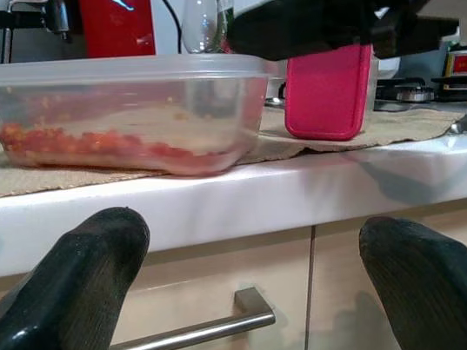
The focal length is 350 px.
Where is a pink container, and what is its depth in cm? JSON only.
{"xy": [322, 99], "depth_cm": 28.6}
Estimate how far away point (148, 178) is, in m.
0.19
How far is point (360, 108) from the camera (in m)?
0.28
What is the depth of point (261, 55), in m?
0.21
